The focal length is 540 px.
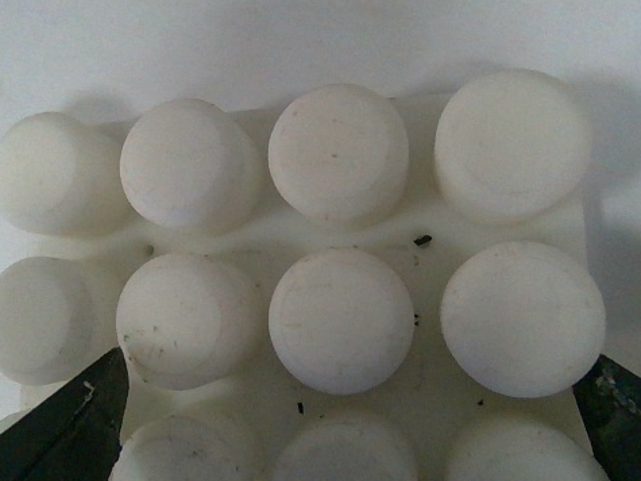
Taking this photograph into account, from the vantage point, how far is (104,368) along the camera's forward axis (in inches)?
3.67

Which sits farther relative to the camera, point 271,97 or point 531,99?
point 271,97

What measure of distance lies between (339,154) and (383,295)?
2.5 cm

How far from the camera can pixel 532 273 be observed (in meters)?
0.085

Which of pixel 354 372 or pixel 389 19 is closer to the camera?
pixel 354 372

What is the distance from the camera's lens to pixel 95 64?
12.6 centimetres

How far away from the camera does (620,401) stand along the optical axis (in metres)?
0.088

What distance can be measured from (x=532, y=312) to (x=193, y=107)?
0.068 metres

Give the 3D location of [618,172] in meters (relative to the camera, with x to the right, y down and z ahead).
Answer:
(0.057, -0.013, 0.105)

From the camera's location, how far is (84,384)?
0.087 m

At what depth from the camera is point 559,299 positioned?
8.4cm

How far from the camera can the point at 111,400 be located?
93mm

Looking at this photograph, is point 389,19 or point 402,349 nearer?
point 402,349

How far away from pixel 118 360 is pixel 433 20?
0.093 metres

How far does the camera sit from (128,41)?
125 mm

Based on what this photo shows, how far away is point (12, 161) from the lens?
0.104 metres

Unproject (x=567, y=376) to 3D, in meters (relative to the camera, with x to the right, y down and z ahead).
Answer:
(0.037, 0.021, 0.082)

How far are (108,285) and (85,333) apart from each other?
0.037 ft

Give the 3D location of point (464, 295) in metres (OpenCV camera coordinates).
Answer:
(0.023, 0.009, 0.087)

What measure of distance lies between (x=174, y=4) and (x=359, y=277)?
80mm

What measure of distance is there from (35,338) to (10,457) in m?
0.035
